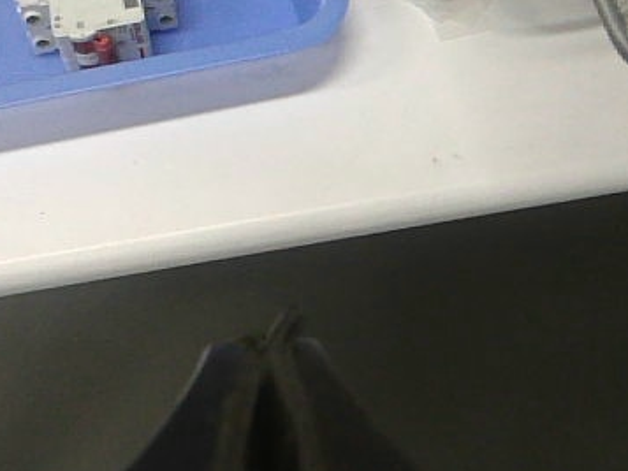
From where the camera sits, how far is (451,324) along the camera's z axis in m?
1.162

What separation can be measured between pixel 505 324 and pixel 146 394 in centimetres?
48.2

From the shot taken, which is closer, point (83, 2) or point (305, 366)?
point (305, 366)

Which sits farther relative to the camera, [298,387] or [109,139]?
[109,139]

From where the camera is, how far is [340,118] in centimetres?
42.2

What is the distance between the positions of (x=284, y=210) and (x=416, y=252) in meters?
0.815

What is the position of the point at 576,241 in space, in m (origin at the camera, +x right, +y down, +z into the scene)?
(0.354, 0.007, 1.201)

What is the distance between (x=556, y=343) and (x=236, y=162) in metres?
0.838

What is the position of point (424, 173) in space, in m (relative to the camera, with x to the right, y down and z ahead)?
(0.052, -0.029, 0.409)

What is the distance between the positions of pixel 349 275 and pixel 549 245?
0.902 ft

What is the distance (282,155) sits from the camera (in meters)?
0.412

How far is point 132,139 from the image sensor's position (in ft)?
1.365

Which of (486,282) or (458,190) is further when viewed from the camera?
(486,282)

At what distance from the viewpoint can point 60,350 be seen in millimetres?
1170

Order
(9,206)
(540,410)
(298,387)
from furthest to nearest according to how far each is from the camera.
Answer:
(540,410)
(9,206)
(298,387)

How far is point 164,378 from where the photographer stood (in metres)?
1.150

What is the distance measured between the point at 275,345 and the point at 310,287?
106.6 cm

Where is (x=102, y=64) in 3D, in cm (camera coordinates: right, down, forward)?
(-10.3, -8.4, 41.4)

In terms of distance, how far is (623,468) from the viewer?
1085mm

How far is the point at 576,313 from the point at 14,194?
91.3 cm

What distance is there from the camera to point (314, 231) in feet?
1.307

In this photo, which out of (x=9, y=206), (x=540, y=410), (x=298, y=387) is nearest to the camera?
(x=298, y=387)

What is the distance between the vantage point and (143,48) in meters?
0.417
